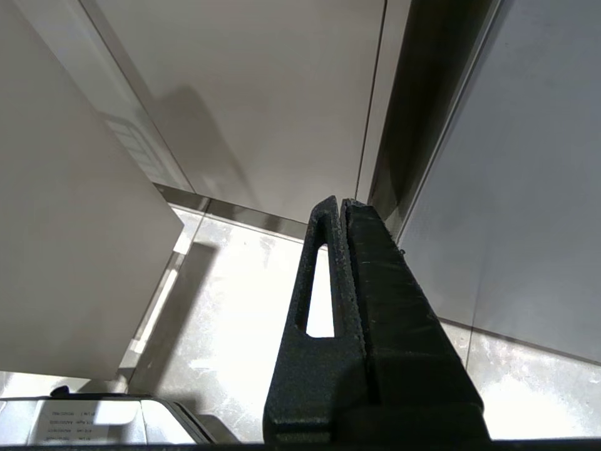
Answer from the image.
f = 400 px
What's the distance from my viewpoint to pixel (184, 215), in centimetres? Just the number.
87.1

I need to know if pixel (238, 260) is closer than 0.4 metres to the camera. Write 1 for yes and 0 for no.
0

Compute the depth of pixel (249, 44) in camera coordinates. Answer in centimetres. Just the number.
40.5

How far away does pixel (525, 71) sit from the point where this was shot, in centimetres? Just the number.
24.7

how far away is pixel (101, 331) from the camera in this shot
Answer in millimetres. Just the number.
612

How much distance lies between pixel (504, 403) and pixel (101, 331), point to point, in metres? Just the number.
0.730

